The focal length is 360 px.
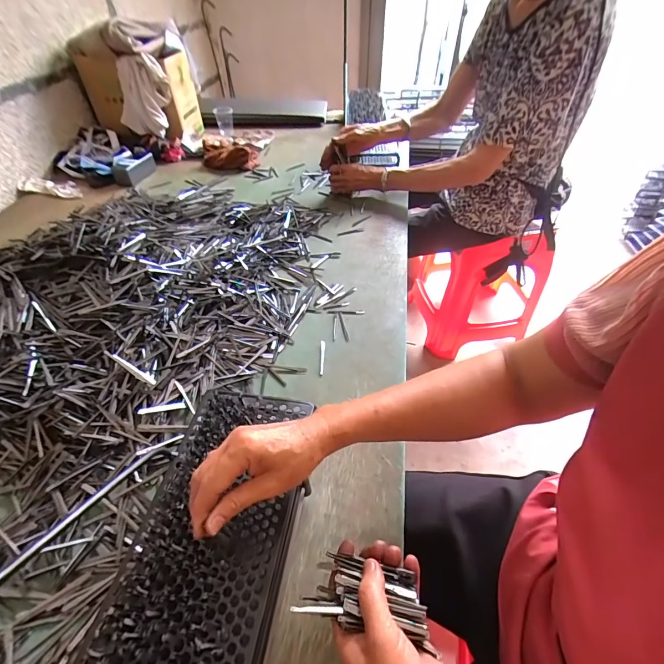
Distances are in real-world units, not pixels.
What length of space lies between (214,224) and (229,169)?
0.353 m

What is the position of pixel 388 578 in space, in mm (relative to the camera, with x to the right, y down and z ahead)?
(48, 210, 305)

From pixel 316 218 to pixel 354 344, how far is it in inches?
16.89

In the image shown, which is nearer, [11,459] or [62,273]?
[11,459]

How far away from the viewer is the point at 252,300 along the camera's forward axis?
26.48 inches

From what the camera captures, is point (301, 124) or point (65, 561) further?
point (301, 124)

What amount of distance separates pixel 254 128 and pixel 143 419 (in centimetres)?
128.3

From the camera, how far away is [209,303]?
0.646m

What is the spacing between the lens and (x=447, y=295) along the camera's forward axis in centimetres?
127.2

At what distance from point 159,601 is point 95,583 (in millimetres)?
128

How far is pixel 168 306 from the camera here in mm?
604

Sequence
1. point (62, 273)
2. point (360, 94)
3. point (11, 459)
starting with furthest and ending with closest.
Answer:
point (360, 94) → point (62, 273) → point (11, 459)

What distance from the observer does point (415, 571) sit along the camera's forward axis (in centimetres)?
30.4

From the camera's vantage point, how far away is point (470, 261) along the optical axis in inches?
45.26

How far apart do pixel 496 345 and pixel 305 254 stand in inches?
35.24

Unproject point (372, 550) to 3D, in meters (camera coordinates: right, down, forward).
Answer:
(0.036, 0.193, 0.319)

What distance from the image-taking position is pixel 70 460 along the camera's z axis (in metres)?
0.461

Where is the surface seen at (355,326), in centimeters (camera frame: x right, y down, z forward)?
(4.0, -0.9, 63.1)

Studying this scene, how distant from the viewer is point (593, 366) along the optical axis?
0.278m

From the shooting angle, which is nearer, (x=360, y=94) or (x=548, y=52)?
(x=548, y=52)

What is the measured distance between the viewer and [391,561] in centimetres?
31.2

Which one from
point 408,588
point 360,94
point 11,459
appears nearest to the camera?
point 408,588

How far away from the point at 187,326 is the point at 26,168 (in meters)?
0.923
